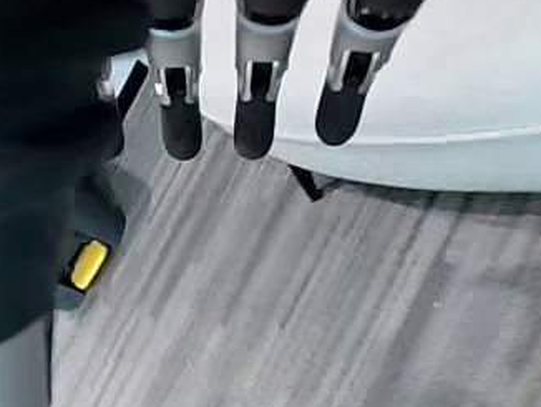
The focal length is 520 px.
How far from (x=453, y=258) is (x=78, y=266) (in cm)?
75.0

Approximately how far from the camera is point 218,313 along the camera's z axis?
898 millimetres

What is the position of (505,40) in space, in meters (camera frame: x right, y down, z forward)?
(0.159, -0.111, 0.423)

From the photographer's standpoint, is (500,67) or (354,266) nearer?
(500,67)

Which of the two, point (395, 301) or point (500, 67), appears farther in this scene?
point (395, 301)

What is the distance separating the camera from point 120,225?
1138mm

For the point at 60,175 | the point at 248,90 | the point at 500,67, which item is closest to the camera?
the point at 60,175

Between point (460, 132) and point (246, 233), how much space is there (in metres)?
0.516

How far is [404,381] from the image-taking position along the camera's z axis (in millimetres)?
701

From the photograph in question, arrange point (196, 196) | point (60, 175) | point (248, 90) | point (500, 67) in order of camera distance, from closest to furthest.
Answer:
point (60, 175), point (248, 90), point (500, 67), point (196, 196)

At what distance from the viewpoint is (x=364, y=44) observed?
143 mm

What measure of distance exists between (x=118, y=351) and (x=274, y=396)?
363 millimetres

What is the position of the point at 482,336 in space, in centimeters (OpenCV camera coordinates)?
(24.8, 16.2, 68.5)

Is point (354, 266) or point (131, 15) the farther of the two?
point (354, 266)

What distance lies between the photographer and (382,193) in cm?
84.5

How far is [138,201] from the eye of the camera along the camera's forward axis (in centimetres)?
114.1

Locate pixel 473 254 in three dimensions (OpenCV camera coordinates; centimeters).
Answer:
(25.3, 6.9, 73.8)

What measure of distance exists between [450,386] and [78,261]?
775 mm

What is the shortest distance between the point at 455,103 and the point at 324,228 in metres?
0.431

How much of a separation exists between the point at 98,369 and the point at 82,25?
104.6 cm

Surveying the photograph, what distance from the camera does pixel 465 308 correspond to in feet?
2.329

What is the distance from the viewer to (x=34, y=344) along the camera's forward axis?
0.211 feet

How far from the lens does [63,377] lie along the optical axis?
1.024 meters
